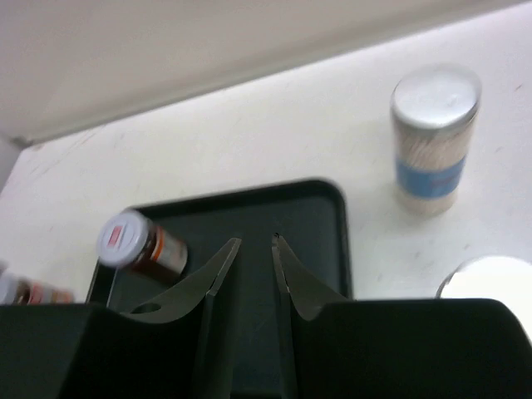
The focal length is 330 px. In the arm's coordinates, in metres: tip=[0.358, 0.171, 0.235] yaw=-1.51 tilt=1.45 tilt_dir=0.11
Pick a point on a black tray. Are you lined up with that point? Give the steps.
Black tray: at (303, 211)
Going straight down, the gripper lands at: (344, 331)
Error right in the image ≈ -0.031 m
Error up in the image ≈ 0.139 m
Image right, in the arm's axes = (cos(yaw), sin(yaw)) = (cos(-1.51), sin(-1.51)) = (0.061, -0.998)
Image up, in the arm's axes = (-sin(yaw), cos(yaw)) = (0.998, 0.061)
Move = error right · image right + error up · image up = -0.031 · (0.061, -0.998) + 0.139 · (0.998, 0.061) = (0.137, 0.039) m
Goal = tip + move = (0.358, 0.171) + (0.137, 0.039) = (0.495, 0.210) m
Distance to move = √(0.137² + 0.039²) = 0.142 m
Lined up (within 0.02 m)? 0.142 ≥ 0.02, so no
